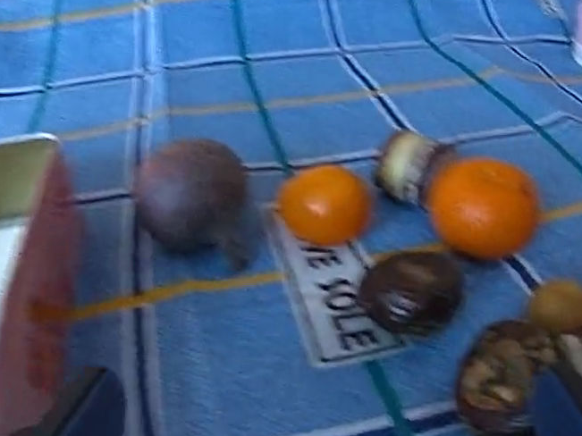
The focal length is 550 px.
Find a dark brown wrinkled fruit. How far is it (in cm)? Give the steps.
Location: (190, 188)
Endpoints: (136, 211), (249, 202)
Size in the image = sqrt((249 - 136)**2 + (211 - 202)**2) = 113 px
True size ~ 4.6 cm
Distance from the camera = focal length * true size / size in the image = 550 * 4.6 / 113 = 22.4 cm
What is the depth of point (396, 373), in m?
0.179
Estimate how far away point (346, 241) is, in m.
0.229
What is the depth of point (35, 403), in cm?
14.2
